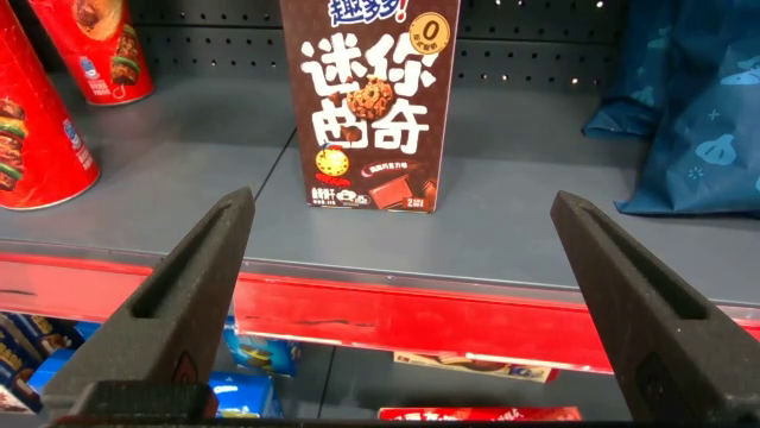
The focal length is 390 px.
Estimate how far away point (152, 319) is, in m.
0.072
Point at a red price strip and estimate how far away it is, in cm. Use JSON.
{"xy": [392, 315], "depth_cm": 23.7}
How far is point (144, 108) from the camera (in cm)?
41.4
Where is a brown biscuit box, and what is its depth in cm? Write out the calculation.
Position in the image: (371, 101)
Opposite edges: (295, 105), (447, 105)
Size in the image = 447 - 295 = 152 px
True size ≈ 9.5 cm
Depth = focal length * true size / size in the image = 390 * 9.5 / 152 = 24.4 cm
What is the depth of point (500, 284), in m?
0.228
